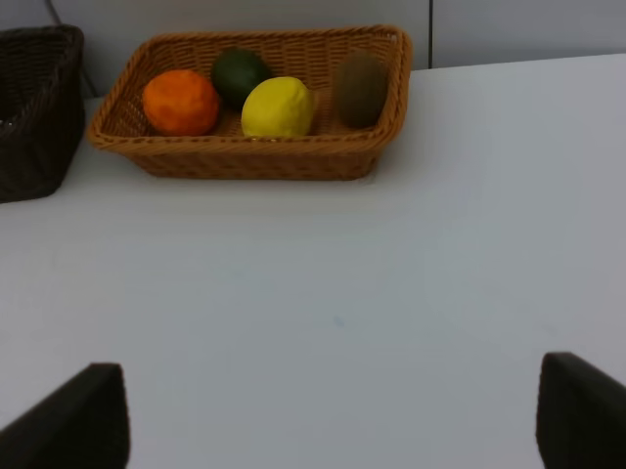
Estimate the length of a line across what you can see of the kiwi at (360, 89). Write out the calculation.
True size ≈ 5.4 cm
Edges: (333, 89), (386, 89)
Size in the image = 386 − 333 = 53 px
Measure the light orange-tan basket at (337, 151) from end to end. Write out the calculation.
True size ≈ 29.7 cm
Edges: (104, 102), (406, 102)
Size in the image = 406 − 104 = 302 px
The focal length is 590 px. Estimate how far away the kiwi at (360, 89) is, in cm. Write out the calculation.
Distance from the camera = focal length × true size ÷ size in the image = 590 × 5.4 ÷ 53 = 60.1 cm
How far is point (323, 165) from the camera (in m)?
0.533
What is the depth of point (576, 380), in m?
0.103
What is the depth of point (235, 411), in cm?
40.8
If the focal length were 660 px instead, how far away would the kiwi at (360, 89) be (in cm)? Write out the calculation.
Distance from the camera = focal length × true size ÷ size in the image = 660 × 5.4 ÷ 53 = 67.2 cm
